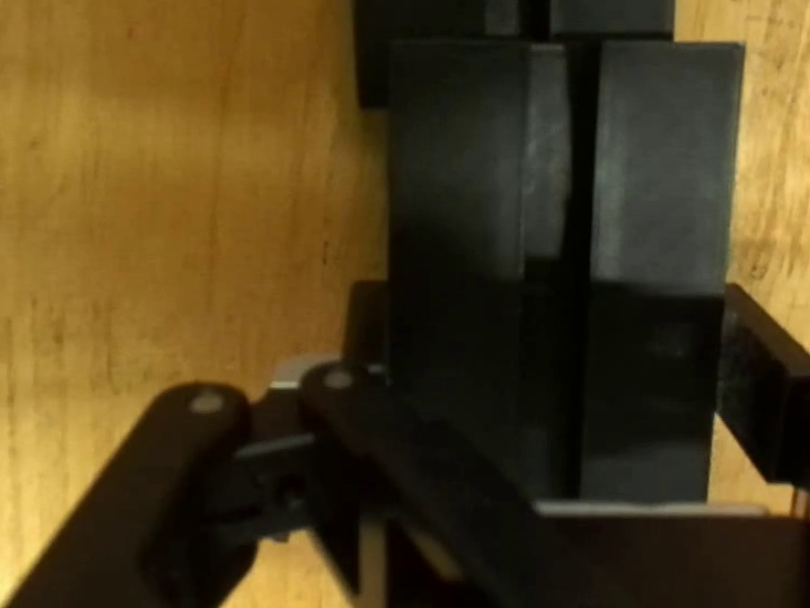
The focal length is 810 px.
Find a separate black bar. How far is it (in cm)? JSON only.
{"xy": [666, 117], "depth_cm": 13.9}
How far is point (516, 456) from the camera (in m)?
0.151
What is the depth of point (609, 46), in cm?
13.7
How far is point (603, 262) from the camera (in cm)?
14.4
